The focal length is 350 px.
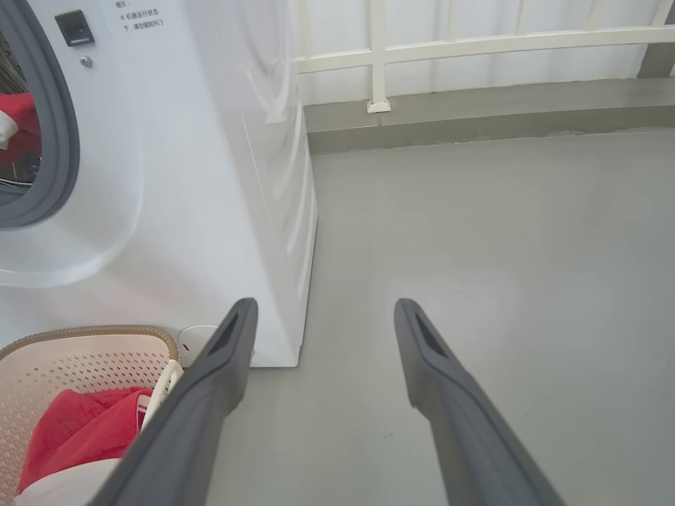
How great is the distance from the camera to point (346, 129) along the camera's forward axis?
0.938 metres

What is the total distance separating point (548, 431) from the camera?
40.6 centimetres

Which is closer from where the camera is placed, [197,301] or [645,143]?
[197,301]

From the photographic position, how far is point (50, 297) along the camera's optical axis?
1.284 ft

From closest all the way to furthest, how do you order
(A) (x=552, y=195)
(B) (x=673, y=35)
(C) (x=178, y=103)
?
(C) (x=178, y=103) < (A) (x=552, y=195) < (B) (x=673, y=35)

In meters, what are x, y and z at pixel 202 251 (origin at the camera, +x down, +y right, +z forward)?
(-0.001, -0.133, 0.332)

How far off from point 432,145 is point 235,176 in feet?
2.567

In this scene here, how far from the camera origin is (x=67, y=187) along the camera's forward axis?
30.8 centimetres

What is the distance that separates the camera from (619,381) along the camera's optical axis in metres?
0.439

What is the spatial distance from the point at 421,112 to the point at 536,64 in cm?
38.1

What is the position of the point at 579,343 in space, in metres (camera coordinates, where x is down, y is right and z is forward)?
(0.122, 0.326, 0.485)

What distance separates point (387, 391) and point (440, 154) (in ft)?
2.133

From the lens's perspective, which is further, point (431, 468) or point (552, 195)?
point (552, 195)

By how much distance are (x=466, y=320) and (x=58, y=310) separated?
556 mm

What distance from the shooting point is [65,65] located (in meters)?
0.237

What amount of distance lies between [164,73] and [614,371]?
1.919ft

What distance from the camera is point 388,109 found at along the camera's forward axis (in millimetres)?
999

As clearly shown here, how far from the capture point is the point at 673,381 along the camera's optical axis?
0.431 metres

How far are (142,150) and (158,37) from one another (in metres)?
0.090

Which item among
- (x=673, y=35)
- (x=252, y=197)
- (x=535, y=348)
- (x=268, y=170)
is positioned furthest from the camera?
(x=673, y=35)

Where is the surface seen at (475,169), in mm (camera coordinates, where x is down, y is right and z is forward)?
(-201, 327, 844)

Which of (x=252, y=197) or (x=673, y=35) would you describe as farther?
(x=673, y=35)

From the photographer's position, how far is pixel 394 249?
2.180ft
